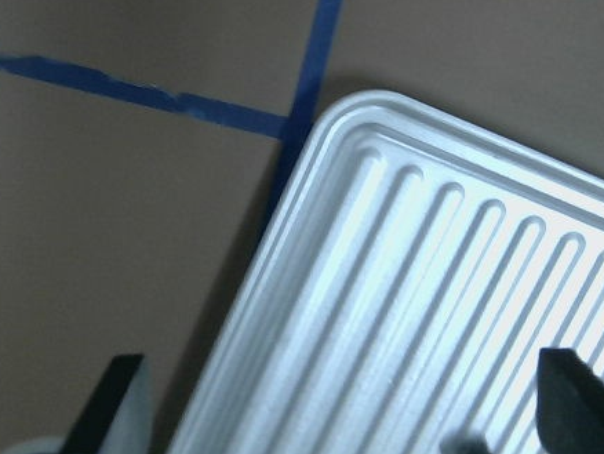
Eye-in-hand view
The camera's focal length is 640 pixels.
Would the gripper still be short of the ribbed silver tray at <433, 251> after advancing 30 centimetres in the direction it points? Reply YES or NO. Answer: NO
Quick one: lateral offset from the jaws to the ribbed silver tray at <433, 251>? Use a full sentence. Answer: Relative to the jaws, the side-to-side position of the ribbed silver tray at <433, 251> is 5.1 centimetres right.
